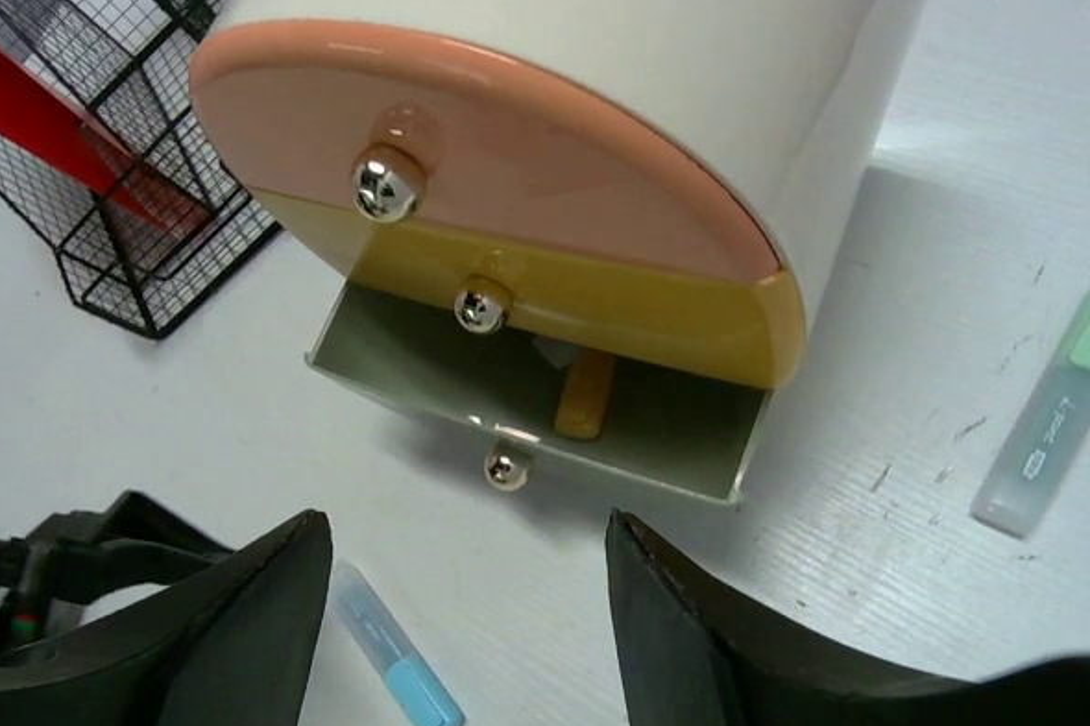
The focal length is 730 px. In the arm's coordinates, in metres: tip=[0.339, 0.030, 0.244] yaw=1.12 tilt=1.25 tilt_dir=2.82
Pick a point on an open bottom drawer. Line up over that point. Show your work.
Open bottom drawer: pixel (545, 420)
Where the gripper would land: (664, 630)
Error right in the image ≈ -0.049 m
Error up in the image ≈ 0.105 m
Image right, in the arm's axes = (cos(yaw), sin(yaw)) = (cos(1.12), sin(1.12)) = (0.436, 0.900)
Image up, in the arm's axes = (-sin(yaw), cos(yaw)) = (-0.900, 0.436)
Move = error right · image right + error up · image up = -0.049 · (0.436, 0.900) + 0.105 · (-0.900, 0.436) = (-0.116, 0.002) m
Goal = tip + move = (0.339, 0.030) + (-0.116, 0.002) = (0.223, 0.032) m
Distance to move = √((-0.116)² + 0.002²) = 0.116 m
Already lined up (within 0.02 m)? 0.116 ≥ 0.02, so no
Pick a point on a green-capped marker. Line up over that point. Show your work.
Green-capped marker: pixel (1039, 438)
Where the gripper would land: (664, 630)
Error right in the image ≈ 0.166 m
Error up in the image ≈ 0.072 m
Image right, in the arm's axes = (cos(yaw), sin(yaw)) = (cos(1.12), sin(1.12)) = (0.436, 0.900)
Image up, in the arm's axes = (-sin(yaw), cos(yaw)) = (-0.900, 0.436)
Move = error right · image right + error up · image up = 0.166 · (0.436, 0.900) + 0.072 · (-0.900, 0.436) = (0.008, 0.181) m
Goal = tip + move = (0.339, 0.030) + (0.008, 0.181) = (0.347, 0.211) m
Distance to move = √(0.008² + 0.181²) = 0.181 m
Already lined up (within 0.02 m)? 0.181 ≥ 0.02, so no
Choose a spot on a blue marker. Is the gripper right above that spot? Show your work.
Blue marker: pixel (398, 654)
Where the gripper would land: (664, 630)
Error right in the image ≈ -0.141 m
Error up in the image ≈ -0.009 m
Image right, in the arm's axes = (cos(yaw), sin(yaw)) = (cos(1.12), sin(1.12)) = (0.436, 0.900)
Image up, in the arm's axes = (-sin(yaw), cos(yaw)) = (-0.900, 0.436)
Move = error right · image right + error up · image up = -0.141 · (0.436, 0.900) + (-0.009) · (-0.900, 0.436) = (-0.053, -0.131) m
Goal = tip + move = (0.339, 0.030) + (-0.053, -0.131) = (0.286, -0.101) m
Distance to move = √((-0.053)² + (-0.131)²) = 0.141 m
Lined up (within 0.02 m)? 0.141 ≥ 0.02, so no
